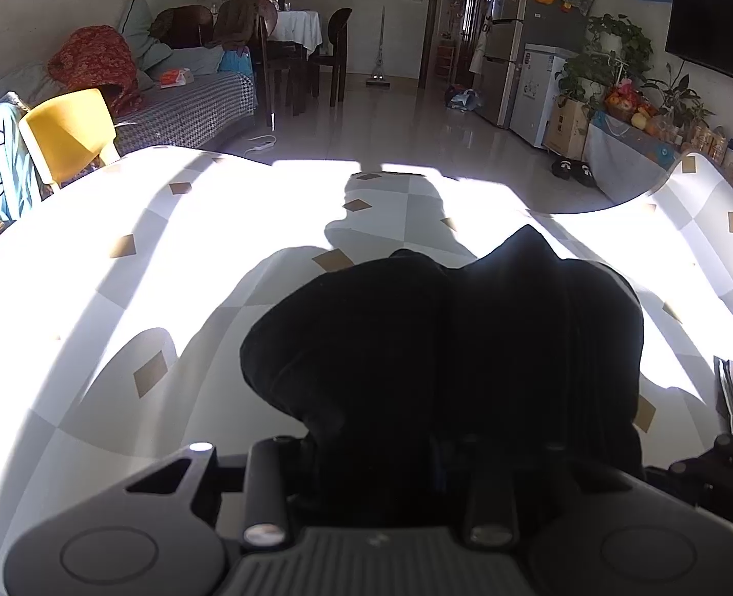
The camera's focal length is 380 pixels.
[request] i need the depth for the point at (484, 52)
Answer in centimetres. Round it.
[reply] I'd estimate 275cm.
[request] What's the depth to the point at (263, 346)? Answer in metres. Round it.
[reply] I'd say 0.13m.
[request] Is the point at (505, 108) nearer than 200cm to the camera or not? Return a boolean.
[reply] False
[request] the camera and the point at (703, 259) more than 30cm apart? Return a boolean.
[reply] True
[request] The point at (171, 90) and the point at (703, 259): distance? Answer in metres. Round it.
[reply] Straight line: 1.81m.
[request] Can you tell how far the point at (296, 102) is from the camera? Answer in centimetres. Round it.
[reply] 238cm from the camera.
